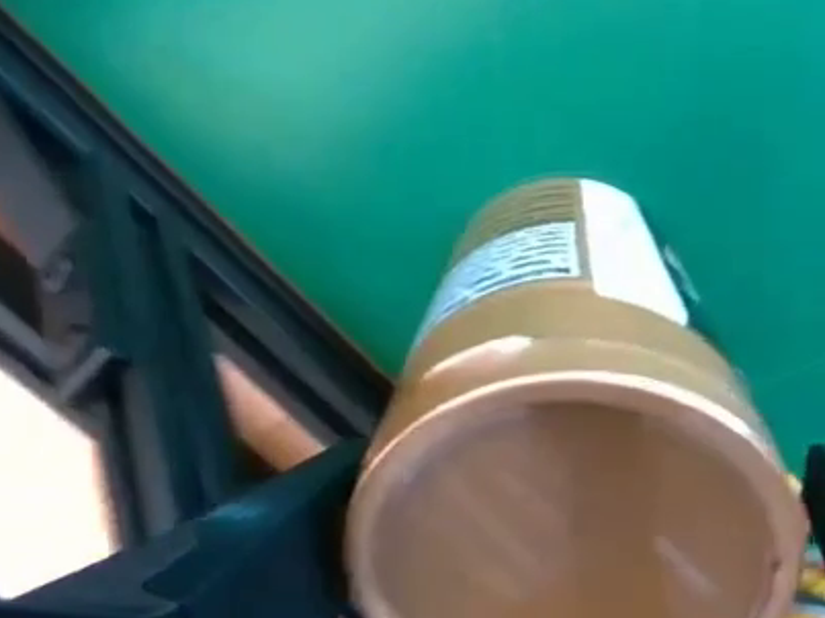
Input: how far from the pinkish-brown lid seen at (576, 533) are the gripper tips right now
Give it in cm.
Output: 2.3
